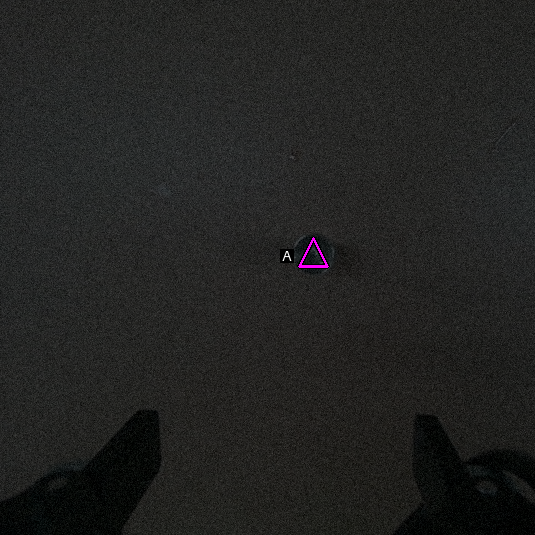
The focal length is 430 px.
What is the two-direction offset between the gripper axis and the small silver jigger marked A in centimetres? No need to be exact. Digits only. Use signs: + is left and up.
[-1, 5]
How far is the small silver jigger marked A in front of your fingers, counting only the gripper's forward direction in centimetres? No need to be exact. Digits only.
37
